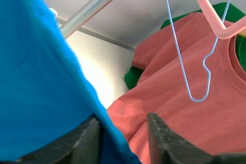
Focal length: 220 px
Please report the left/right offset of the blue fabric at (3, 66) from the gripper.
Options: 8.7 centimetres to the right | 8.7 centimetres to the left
8.7 centimetres to the left

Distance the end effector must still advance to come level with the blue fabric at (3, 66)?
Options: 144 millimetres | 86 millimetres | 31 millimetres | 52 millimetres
31 millimetres

